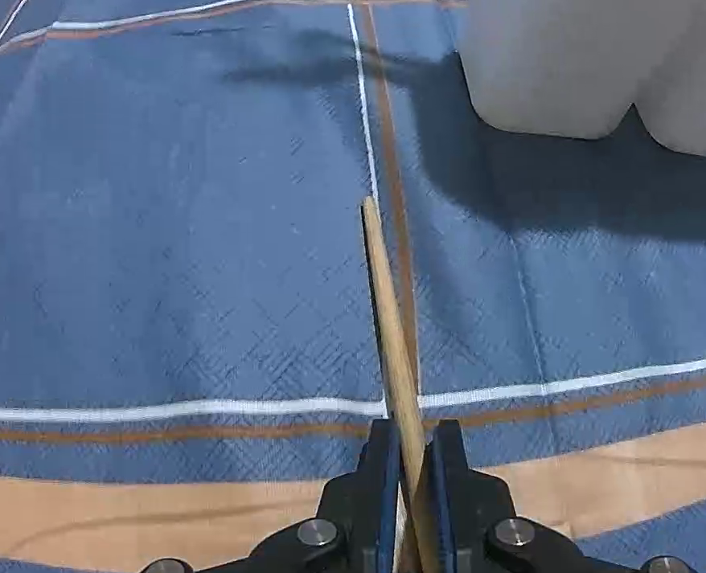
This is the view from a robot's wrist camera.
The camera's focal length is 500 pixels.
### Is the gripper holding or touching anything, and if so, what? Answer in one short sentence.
The gripper is holding a long, tapered wooden stick between its jaws.

### Camera-to-long wooden chopstick @ [394, 351] range? Give it in inches. No need to be exact.
5 inches

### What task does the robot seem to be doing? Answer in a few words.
Moving a wooden stick

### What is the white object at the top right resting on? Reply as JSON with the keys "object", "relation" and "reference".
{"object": "white object", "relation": "on", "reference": "blue cloth with stripes"}

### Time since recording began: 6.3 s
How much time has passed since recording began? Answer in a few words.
6.3 seconds

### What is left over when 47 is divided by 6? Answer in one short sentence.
The remainder is 5.

### More than 14 inches between the camera and pixel [162, 247]? Answer yes or no.
No

